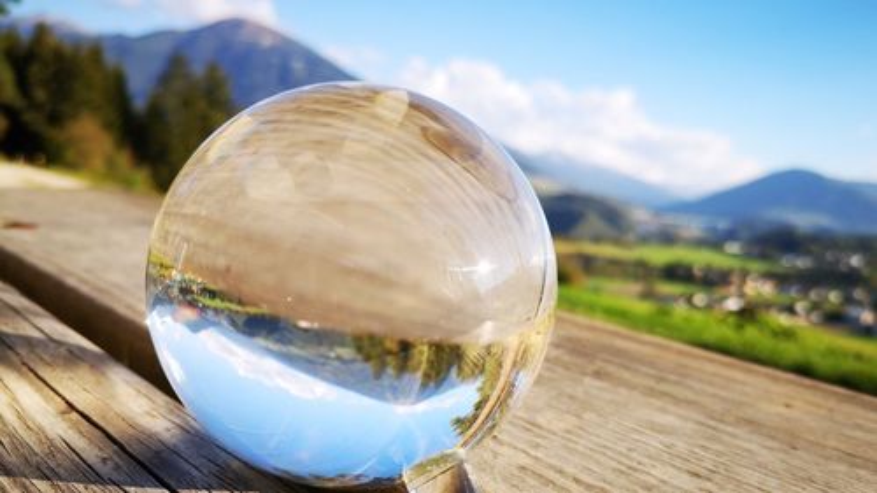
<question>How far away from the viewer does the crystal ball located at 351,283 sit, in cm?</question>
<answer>20.6 cm</answer>
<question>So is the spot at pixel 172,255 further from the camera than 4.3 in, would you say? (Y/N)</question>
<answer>Y</answer>
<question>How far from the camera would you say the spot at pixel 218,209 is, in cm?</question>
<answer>20.7 cm</answer>
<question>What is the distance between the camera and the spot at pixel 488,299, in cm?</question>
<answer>20.7 cm</answer>
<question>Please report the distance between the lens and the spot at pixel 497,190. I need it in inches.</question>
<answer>8.2 in</answer>
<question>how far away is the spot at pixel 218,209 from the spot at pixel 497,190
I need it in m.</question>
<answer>0.055 m</answer>
